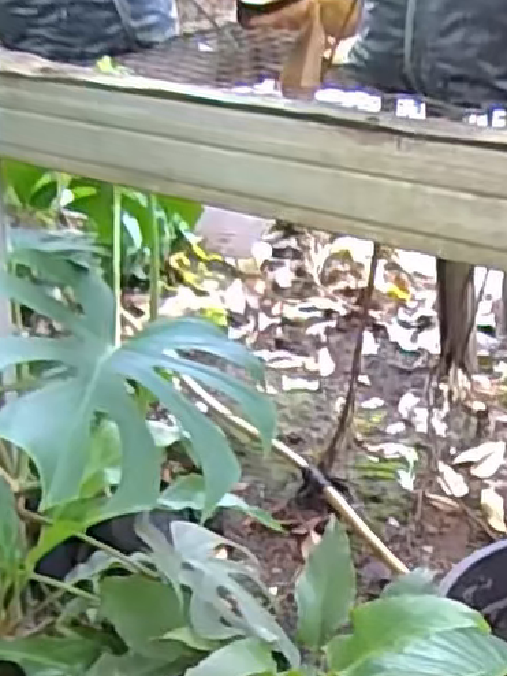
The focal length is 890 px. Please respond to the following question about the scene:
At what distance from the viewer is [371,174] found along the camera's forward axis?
2.105 ft

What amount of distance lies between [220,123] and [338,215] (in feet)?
0.39

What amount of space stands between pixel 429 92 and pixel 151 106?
8.54 inches

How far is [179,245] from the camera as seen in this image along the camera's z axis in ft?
7.56

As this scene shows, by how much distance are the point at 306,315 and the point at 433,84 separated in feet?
4.63

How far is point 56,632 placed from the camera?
3.042ft

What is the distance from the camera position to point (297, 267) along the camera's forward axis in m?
2.29

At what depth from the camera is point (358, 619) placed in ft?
2.56

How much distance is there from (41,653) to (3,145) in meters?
0.48

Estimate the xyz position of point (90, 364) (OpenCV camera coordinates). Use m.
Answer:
(-0.125, 0.024, 0.725)

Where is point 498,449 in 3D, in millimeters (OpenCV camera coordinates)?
(429, 193, 1520)

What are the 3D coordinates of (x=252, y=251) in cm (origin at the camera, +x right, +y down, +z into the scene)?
(0.5, -20.5, 231.9)

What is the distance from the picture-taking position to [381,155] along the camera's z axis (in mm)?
634

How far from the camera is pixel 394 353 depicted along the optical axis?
6.243ft

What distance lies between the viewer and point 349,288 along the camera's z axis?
87.31 inches

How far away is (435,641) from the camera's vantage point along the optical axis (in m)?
0.80

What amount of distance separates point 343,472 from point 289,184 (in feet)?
2.88
